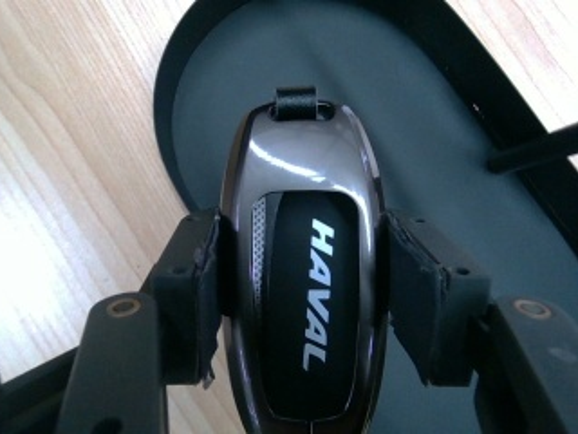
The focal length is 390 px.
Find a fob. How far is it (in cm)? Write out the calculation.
Location: (302, 201)
Opposite edges: (231, 263), (374, 258)
Apparent size = √((374 − 231)² + (263 − 258)²) = 143 px
Real size ≈ 3.0 cm
Depth = focal length × real size ÷ apparent size = 390 × 3.0 ÷ 143 = 8.2 cm
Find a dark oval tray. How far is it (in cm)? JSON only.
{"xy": [392, 58], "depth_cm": 20.9}
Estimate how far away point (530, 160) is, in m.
0.176
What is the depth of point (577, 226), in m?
0.191
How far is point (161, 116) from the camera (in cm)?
20.4
